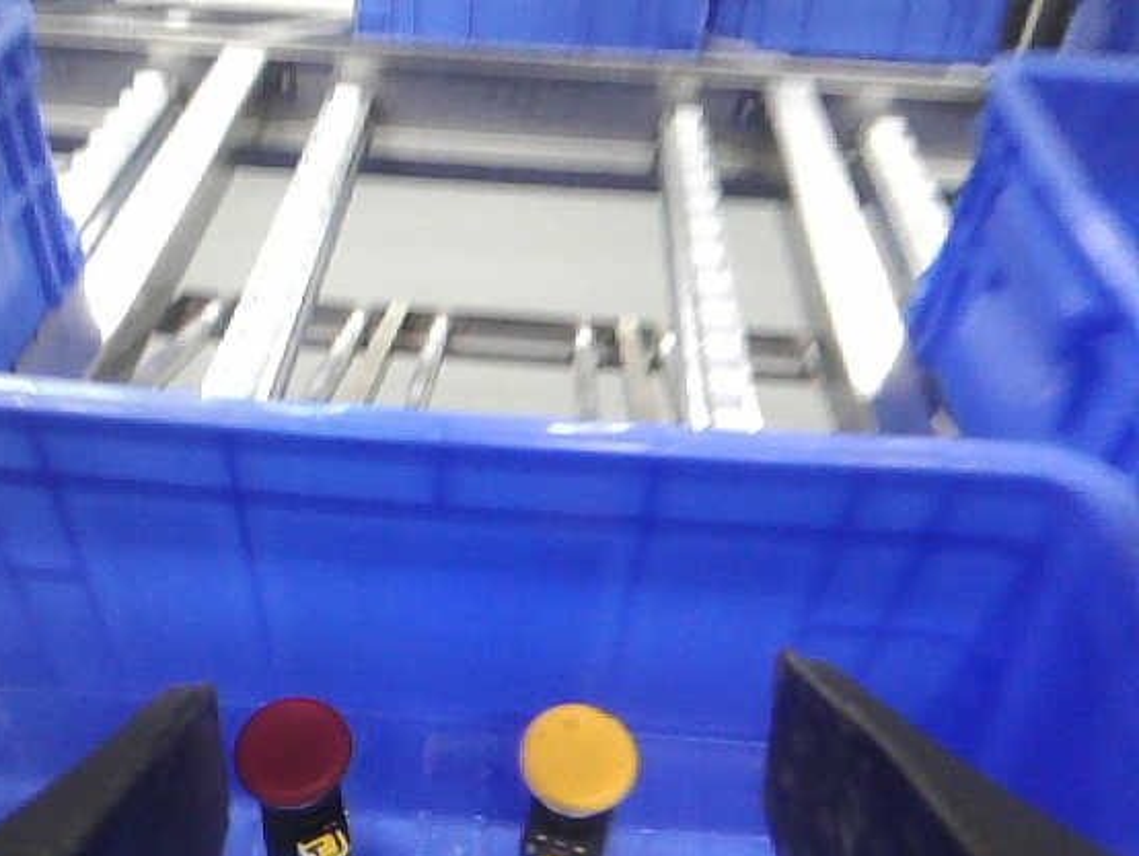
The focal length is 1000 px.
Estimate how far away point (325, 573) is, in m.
0.36
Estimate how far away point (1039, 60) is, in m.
0.54
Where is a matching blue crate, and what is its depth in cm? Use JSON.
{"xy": [1026, 303], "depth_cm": 46.9}
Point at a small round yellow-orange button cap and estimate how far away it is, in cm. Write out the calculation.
Location: (578, 752)
Endpoints: (521, 760), (638, 760)
Size in pixels = 638 − 521 = 117 px
Real size ≈ 3.8 cm
Depth = focal length × real size / size in pixels = 1000 × 3.8 / 117 = 32.5 cm
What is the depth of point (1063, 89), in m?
0.54
